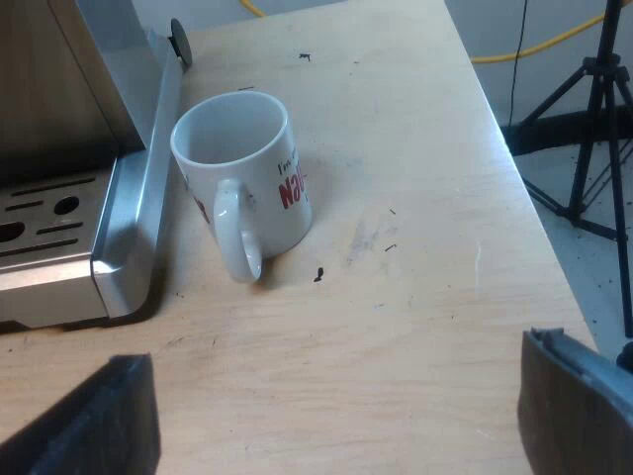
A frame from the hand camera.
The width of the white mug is 7.6 centimeters.
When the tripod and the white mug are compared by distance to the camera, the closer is the white mug.
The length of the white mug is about 12.2 centimeters.
